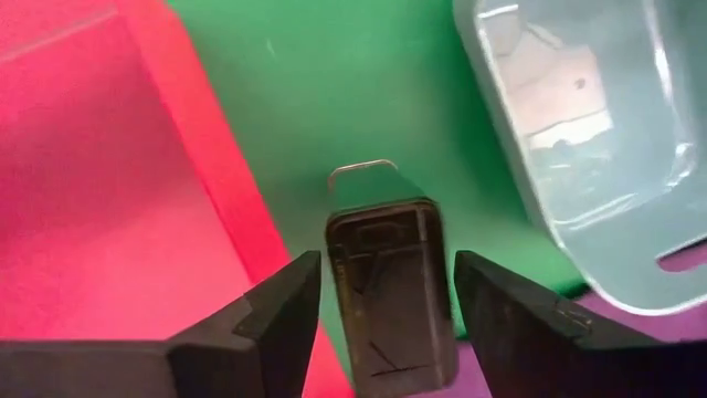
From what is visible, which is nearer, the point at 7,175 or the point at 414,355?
the point at 414,355

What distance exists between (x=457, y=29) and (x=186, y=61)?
4.55 inches

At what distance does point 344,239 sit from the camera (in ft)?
0.348

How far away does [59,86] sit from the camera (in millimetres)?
151

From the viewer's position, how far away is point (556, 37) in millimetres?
156

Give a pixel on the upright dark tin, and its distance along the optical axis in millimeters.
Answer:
[389,281], 109 millimeters

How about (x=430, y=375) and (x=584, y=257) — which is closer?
(x=430, y=375)

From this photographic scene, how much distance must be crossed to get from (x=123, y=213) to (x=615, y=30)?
0.782ft

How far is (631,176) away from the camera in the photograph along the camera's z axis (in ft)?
0.568

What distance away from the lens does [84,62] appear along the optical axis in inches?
5.88

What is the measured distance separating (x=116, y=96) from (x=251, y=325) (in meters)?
0.142

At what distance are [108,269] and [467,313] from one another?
0.554ft

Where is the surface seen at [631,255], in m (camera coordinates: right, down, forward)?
(0.116, 0.023, 0.150)

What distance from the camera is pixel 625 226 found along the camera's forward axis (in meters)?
0.167

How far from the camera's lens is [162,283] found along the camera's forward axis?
0.576 ft

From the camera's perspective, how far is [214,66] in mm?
154

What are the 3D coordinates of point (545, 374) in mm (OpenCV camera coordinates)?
(33, 30, 63)

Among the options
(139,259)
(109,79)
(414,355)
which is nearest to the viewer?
(414,355)
